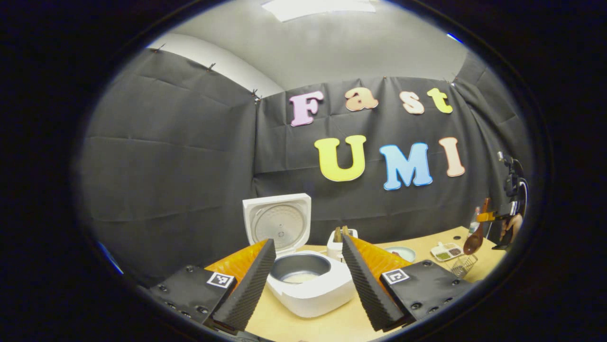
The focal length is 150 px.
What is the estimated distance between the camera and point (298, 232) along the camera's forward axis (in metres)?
0.585

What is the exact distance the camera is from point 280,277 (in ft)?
1.497

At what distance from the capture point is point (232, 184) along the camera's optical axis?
3.293 feet

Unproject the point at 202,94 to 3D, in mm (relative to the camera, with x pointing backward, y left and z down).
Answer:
(-773, 743, -646)

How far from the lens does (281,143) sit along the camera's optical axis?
1206 millimetres

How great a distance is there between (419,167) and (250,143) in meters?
1.345

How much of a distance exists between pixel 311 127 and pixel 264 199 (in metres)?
0.844

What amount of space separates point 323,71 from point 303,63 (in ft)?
1.434

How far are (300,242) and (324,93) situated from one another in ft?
4.196

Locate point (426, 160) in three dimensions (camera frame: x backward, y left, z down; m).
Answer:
(-0.765, -0.807, -0.089)

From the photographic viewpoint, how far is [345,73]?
219.1cm

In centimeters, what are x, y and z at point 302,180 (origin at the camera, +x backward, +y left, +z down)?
(-107.5, 1.5, 6.5)

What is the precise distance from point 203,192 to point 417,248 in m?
1.315

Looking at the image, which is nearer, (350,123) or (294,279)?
(294,279)

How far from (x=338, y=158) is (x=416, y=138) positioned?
59.3cm

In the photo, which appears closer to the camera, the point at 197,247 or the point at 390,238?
the point at 197,247

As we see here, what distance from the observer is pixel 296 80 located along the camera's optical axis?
2650mm

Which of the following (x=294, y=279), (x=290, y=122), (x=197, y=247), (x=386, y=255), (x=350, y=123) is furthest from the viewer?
(x=290, y=122)

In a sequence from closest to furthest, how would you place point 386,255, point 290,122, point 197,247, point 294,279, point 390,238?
point 386,255, point 294,279, point 197,247, point 390,238, point 290,122

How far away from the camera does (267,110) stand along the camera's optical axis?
135.3cm

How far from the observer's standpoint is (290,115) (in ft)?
4.053

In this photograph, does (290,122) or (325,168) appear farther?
(290,122)

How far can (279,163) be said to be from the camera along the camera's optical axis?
1172mm
